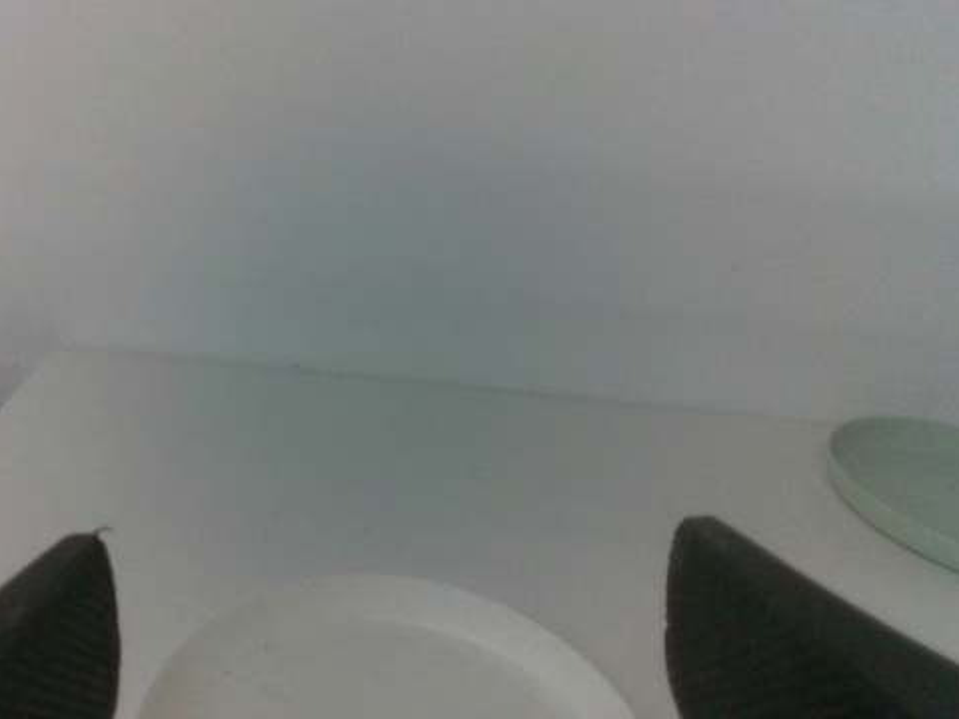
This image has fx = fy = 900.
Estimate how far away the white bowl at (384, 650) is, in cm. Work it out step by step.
Real size ≈ 16.7 cm
Opposite edges: (178, 647), (572, 647)
Size in pixels = 572 - 178 = 394 px
Distance = focal length × real size / size in pixels = 900 × 16.7 / 394 = 38.1 cm
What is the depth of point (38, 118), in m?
0.59
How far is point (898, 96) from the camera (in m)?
0.57
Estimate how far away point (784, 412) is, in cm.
67.2
